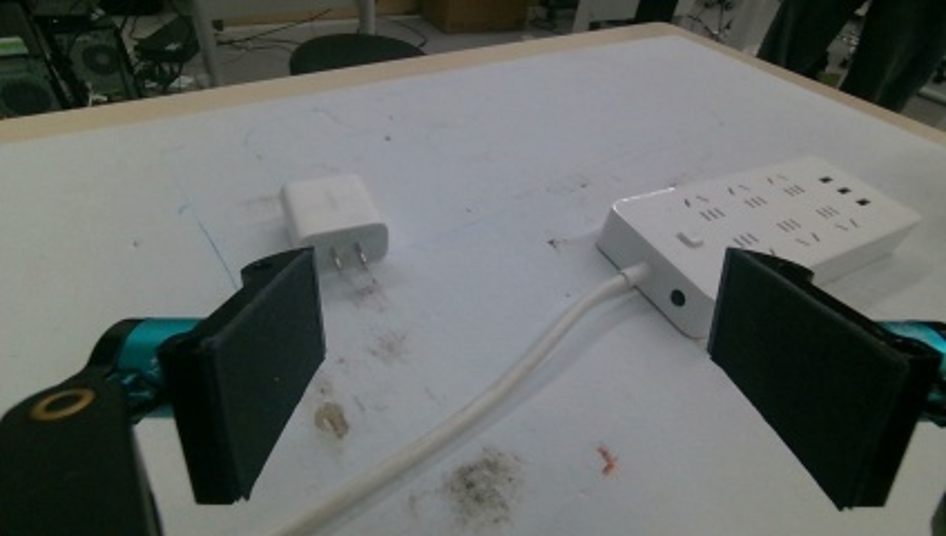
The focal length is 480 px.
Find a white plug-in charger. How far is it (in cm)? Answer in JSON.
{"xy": [335, 226], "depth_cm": 24.0}
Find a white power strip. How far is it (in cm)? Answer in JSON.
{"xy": [793, 211], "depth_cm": 30.8}
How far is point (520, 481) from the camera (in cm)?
18.4
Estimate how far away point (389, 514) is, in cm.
16.9
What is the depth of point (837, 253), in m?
0.28
